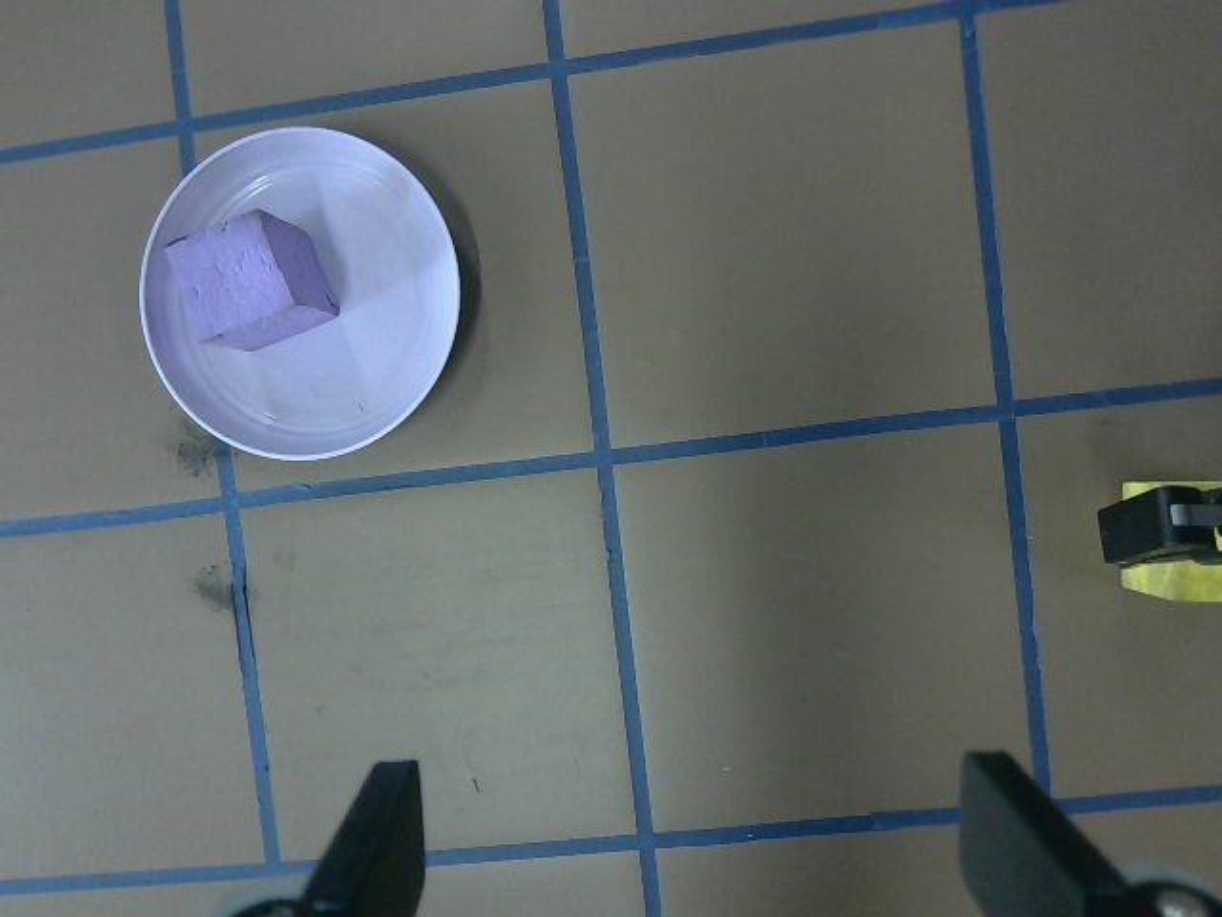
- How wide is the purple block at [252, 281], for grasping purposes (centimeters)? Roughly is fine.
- 8 cm.
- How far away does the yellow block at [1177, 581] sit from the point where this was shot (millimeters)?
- 464 mm.
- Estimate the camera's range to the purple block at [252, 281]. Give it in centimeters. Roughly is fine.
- 49 cm.
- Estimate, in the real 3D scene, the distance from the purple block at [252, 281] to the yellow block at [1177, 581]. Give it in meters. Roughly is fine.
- 0.52 m.
